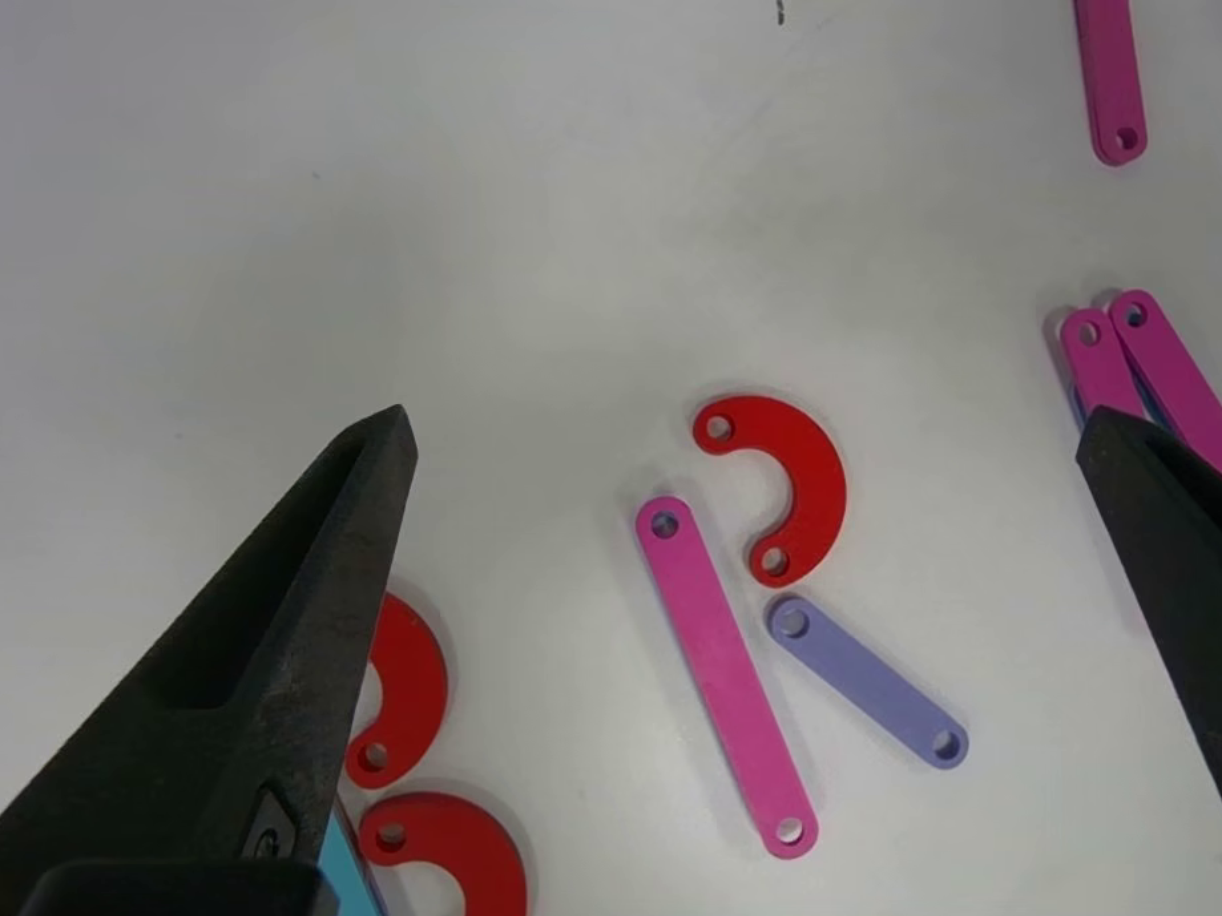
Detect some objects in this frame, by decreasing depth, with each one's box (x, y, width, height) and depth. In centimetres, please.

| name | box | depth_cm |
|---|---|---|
| magenta plastic strip | [1073, 0, 75, 166] | 32.2 |
| magenta plastic strip | [1058, 308, 90, 111] | 31.3 |
| purple plastic strip | [767, 596, 201, 172] | 30.5 |
| red curved plastic piece | [693, 395, 154, 194] | 30.3 |
| magenta plastic strip | [636, 496, 182, 363] | 29.1 |
| red curved plastic piece | [346, 594, 102, 196] | 28.4 |

